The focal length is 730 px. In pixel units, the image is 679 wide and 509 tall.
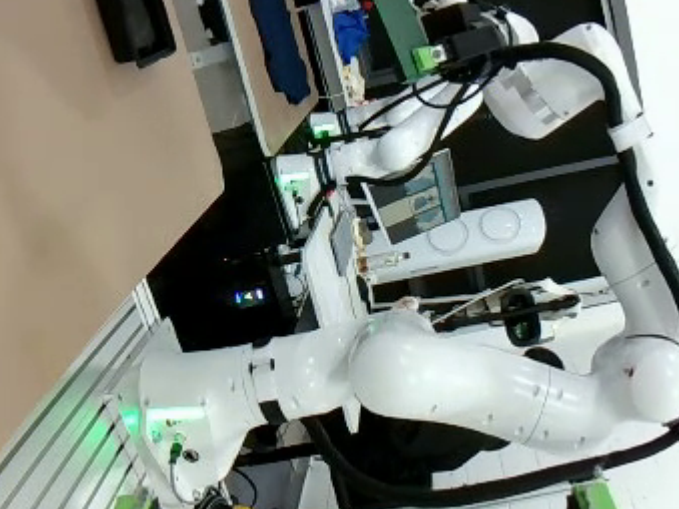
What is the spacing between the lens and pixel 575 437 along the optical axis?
2.749 ft

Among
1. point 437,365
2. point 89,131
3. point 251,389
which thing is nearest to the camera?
point 89,131

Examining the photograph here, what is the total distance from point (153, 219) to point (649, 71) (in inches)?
171.18

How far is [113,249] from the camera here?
0.648 m

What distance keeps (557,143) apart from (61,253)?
463.0cm

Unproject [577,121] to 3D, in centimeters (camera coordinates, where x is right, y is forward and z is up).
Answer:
(161.7, 472.9, 92.6)

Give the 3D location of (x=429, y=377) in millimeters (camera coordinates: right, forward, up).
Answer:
(103, 815, -140)

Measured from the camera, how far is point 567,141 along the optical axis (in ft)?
15.672

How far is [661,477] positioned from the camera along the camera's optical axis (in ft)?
10.508

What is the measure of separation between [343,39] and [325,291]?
218.4 centimetres

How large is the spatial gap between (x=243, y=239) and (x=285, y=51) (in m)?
0.655

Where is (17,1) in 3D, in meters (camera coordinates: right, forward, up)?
(-0.270, 0.545, 0.215)

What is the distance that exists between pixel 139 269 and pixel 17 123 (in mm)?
216

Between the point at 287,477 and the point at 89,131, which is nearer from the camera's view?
the point at 89,131

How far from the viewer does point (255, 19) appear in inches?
78.87

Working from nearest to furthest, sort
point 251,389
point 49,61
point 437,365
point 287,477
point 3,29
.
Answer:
point 3,29, point 49,61, point 437,365, point 251,389, point 287,477

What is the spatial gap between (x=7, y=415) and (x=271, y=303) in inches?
75.00

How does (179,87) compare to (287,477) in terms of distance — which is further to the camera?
(287,477)

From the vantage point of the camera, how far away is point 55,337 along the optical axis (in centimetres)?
51.7

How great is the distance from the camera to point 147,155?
0.769 metres

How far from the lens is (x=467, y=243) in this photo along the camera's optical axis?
4.368 m

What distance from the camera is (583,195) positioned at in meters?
4.917
